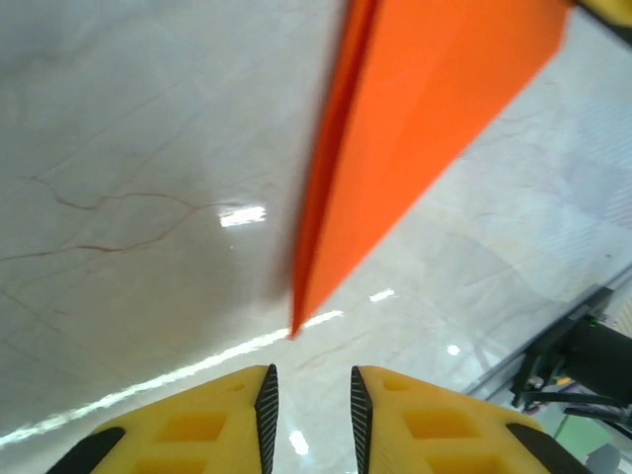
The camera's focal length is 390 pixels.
What's nearer the camera in this picture, the spot at pixel (248, 313) or the spot at pixel (61, 386)? the spot at pixel (61, 386)
whether the spot at pixel (588, 262) is farther from the viewer than the spot at pixel (396, 281)
Write 1 for yes and 0 for no. 1
Please give distance of the spot at pixel (135, 15) from the spot at pixel (61, 386). A rough figure will do. 0.07 m
Estimate how far from the lens the spot at pixel (210, 419) is. A rough figure will do. 0.07 m
Taking depth into account, what's the distance between the spot at pixel (248, 313) and the spot at pixel (396, 281)? A rough figure will do. 0.06 m
I want to know how far the spot at pixel (135, 15) is from the camera. A rough figure will do. 0.06 m
